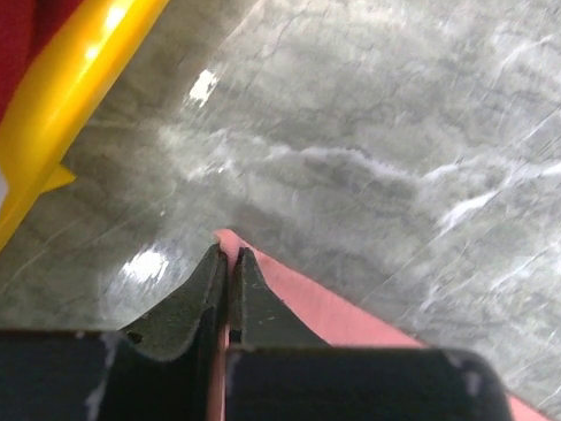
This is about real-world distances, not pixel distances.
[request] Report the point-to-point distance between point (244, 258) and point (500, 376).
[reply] My estimate is 4.4 inches.
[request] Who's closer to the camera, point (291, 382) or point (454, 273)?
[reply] Point (291, 382) is closer.
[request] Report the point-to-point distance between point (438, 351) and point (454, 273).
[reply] About 5.3 inches.
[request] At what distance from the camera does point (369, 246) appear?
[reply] About 6.2 inches from the camera.
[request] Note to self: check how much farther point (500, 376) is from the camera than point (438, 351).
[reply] Around 5.4 inches, I think.
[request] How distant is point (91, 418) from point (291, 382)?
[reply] They're about 0.6 inches apart.
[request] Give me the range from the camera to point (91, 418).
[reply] The depth is 1.3 inches.
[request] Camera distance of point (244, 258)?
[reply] Maybe 5.1 inches.
